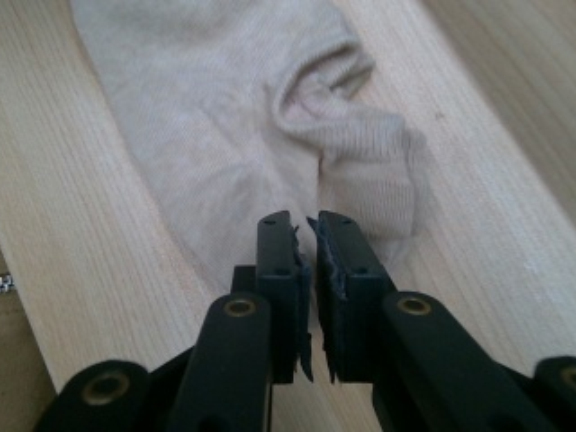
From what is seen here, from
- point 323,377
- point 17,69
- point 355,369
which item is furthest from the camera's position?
point 17,69

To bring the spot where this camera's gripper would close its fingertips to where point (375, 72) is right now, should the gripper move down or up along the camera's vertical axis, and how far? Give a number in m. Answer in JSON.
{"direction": "up", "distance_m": 0.056}

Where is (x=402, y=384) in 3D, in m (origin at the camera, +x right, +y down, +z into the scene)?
(0.017, 0.025, 0.058)

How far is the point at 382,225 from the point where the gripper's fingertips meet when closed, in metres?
0.030

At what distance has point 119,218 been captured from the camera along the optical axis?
136 mm

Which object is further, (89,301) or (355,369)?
(89,301)

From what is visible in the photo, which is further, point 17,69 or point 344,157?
point 17,69

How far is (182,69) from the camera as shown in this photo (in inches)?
5.62

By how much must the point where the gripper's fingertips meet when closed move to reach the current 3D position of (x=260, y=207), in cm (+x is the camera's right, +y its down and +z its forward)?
(-1.3, -0.9, 1.5)

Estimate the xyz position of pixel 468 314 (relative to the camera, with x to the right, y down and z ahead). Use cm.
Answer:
(5.7, 3.1, 12.5)

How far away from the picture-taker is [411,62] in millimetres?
137

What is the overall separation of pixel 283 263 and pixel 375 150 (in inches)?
2.75

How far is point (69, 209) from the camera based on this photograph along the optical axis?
138 millimetres

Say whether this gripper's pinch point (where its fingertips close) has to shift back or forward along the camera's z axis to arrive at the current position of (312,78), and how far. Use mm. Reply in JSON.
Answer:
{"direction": "forward", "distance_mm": 25}

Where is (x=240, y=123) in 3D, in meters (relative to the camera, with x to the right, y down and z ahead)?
(-0.017, -0.033, 0.138)

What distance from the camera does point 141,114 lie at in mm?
141

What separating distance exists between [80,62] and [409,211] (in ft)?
0.437

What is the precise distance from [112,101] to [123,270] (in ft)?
0.207

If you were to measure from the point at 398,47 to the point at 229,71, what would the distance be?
60 mm

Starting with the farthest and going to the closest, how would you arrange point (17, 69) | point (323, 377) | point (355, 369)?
point (17, 69)
point (323, 377)
point (355, 369)

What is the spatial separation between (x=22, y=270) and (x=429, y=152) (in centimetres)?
14.8

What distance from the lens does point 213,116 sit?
5.49 inches

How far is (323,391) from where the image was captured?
0.408 feet

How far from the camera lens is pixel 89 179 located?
0.456ft

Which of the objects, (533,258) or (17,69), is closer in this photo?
(533,258)

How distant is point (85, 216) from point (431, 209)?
120 millimetres

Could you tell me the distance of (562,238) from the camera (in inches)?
4.99
